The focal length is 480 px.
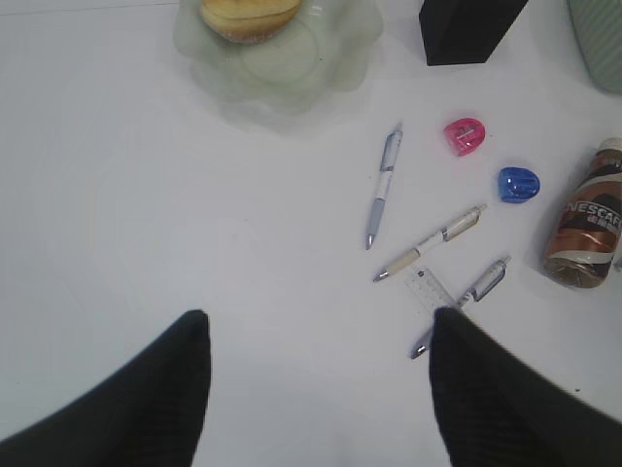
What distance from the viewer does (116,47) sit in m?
0.539

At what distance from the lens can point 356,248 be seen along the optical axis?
494mm

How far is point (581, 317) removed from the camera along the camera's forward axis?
19.32 inches

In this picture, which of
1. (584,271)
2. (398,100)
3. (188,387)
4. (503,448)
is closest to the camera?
(503,448)

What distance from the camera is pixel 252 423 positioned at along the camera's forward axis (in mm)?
443

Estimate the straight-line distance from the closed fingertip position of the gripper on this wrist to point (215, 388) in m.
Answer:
0.364

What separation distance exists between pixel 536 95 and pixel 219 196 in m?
0.381

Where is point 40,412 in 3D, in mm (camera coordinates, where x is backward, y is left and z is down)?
(-435, 245, 175)

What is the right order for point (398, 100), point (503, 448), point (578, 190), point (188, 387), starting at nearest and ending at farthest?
1. point (503, 448)
2. point (188, 387)
3. point (578, 190)
4. point (398, 100)

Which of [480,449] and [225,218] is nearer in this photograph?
[480,449]

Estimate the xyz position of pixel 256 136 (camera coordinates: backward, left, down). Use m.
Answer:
(-0.521, 0.061, -0.088)

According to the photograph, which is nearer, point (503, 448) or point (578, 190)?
point (503, 448)

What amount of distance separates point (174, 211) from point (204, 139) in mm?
85

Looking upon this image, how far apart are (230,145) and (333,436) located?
308 millimetres

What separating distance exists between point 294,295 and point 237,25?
11.16 inches

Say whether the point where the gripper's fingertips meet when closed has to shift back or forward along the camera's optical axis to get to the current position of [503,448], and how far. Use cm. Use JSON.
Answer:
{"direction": "back", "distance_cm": 4.1}

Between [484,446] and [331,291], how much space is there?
1.291 ft

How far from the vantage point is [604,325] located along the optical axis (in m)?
0.490

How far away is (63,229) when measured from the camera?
48.1cm

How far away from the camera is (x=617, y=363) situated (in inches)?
18.94

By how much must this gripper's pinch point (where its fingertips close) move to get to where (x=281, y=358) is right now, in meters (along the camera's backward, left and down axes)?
(-0.339, 0.031, 0.103)

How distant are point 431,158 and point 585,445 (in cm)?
48.2

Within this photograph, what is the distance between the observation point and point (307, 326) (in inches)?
18.48

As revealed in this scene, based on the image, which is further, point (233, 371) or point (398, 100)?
point (398, 100)

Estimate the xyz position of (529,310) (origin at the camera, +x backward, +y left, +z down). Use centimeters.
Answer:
(-48.9, -22.1, 9.4)

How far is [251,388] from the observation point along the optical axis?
1.479 ft

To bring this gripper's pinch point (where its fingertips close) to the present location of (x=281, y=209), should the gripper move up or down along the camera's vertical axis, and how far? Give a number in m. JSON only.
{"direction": "up", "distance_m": 0.040}
